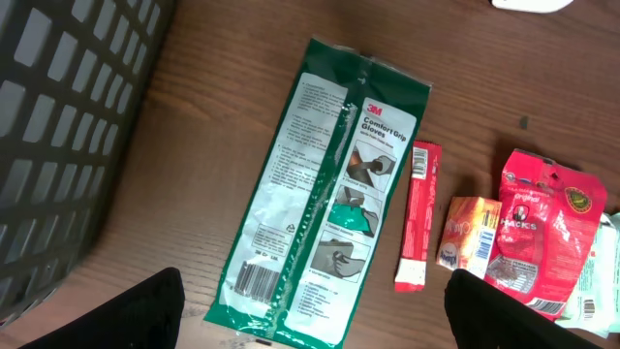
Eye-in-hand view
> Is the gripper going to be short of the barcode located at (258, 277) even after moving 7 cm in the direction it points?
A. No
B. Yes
B
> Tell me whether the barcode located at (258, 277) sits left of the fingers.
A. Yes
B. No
A
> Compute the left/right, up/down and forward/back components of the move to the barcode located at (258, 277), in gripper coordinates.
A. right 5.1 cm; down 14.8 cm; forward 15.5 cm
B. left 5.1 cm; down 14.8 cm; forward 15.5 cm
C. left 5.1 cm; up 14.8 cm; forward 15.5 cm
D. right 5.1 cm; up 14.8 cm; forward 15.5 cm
B
